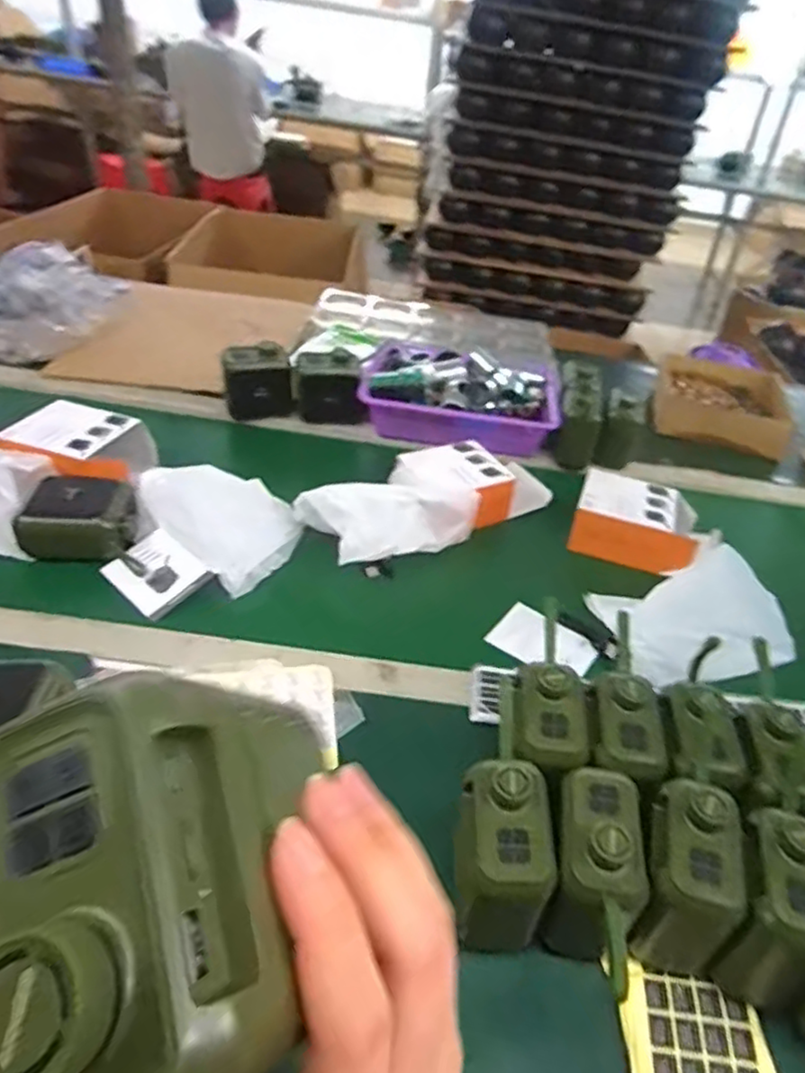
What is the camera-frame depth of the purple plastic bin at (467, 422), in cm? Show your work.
Edge pixels: (359, 385), (561, 421)
Actual size across the view ≈ 29.9 cm
Size in pixels = √((561 - 359)² + (421 - 385)²) = 205 px
Focal length ≈ 660 px
Depth = focal length · actual size / size in pixels = 660 · 29.9 / 205 = 96.3 cm
